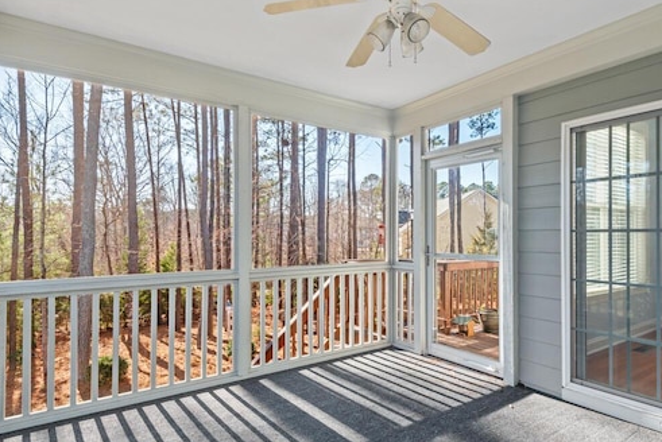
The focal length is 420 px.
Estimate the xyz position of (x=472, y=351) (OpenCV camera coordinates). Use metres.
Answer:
(1.29, 1.19, 3.79)

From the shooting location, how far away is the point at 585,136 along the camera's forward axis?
9.78 feet

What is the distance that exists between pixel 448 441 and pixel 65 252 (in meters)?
2.73

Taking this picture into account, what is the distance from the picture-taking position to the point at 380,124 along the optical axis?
4.43m

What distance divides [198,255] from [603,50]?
3.22 meters

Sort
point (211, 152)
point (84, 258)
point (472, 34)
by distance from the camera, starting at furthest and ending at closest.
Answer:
point (211, 152) → point (84, 258) → point (472, 34)

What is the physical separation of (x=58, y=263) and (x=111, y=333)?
738 mm

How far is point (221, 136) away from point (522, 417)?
3.03m

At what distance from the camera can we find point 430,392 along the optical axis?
3.14 metres

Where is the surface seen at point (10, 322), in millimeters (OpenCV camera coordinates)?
(-2094, 668, 2775)

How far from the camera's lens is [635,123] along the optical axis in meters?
2.72

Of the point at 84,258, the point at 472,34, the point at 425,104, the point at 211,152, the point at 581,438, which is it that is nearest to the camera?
the point at 472,34

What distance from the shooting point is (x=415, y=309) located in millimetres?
4207

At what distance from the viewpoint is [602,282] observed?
2.88 m

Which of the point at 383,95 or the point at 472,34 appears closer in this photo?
the point at 472,34

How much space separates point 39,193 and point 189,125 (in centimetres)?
114

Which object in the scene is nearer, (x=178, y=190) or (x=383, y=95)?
(x=178, y=190)

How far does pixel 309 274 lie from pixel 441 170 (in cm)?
162

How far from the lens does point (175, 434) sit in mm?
2541

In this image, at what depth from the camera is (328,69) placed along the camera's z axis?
11.1 ft

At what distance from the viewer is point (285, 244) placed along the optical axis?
3888 millimetres

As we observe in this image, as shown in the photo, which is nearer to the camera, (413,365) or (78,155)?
(78,155)

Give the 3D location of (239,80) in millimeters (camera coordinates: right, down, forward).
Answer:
(-745, -1145, 3499)
